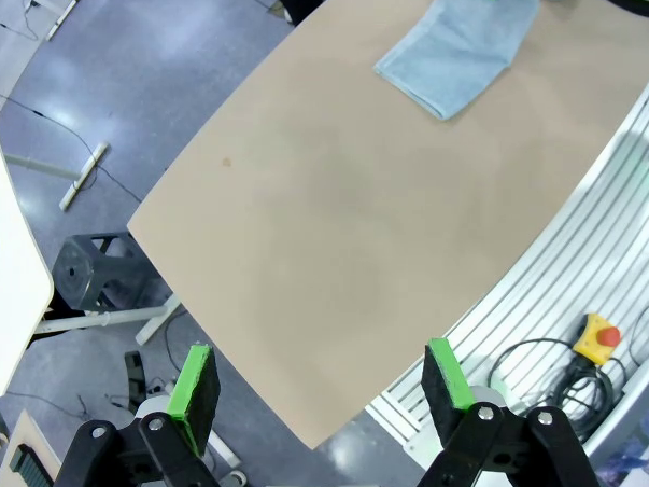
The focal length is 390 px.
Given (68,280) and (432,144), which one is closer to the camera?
(432,144)

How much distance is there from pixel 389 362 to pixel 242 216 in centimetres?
36.6

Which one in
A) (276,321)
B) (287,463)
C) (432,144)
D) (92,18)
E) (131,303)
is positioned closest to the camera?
(432,144)

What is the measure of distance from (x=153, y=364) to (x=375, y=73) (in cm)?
169.0

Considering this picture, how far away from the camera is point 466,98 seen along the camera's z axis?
2.022 ft

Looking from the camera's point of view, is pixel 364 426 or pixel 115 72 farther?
pixel 115 72

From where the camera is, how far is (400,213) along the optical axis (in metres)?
0.634

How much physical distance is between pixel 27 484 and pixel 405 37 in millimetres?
1615

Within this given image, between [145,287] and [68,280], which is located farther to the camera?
[145,287]

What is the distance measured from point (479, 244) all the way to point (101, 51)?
256.6cm

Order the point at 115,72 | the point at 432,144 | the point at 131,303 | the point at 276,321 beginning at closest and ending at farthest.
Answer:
the point at 432,144 < the point at 276,321 < the point at 131,303 < the point at 115,72

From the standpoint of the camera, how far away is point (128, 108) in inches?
75.43

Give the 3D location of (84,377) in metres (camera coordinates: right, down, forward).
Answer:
(-1.384, 0.771, 1.865)

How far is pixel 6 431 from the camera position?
6.815ft

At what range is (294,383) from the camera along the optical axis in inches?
25.84

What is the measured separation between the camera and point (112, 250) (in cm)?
183.0

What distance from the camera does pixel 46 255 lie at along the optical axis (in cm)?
201.4

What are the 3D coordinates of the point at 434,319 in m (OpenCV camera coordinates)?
(0.177, 0.122, 0.607)

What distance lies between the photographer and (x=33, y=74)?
2236 millimetres

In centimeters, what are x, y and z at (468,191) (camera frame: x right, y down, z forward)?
(23.6, -8.6, 60.8)

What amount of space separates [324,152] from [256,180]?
0.444 ft

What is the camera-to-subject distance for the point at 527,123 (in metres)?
0.588

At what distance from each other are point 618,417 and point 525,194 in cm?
49.4
